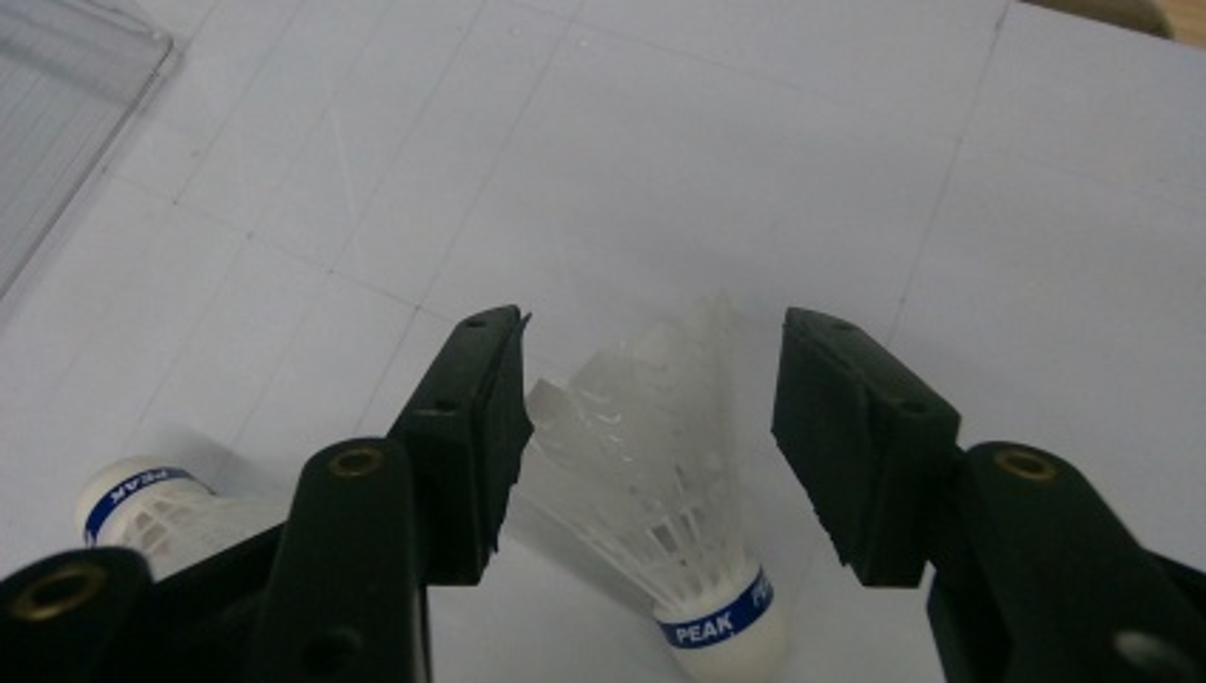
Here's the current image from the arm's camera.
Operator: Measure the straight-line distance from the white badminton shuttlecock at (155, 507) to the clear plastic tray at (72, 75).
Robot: approx. 161 mm
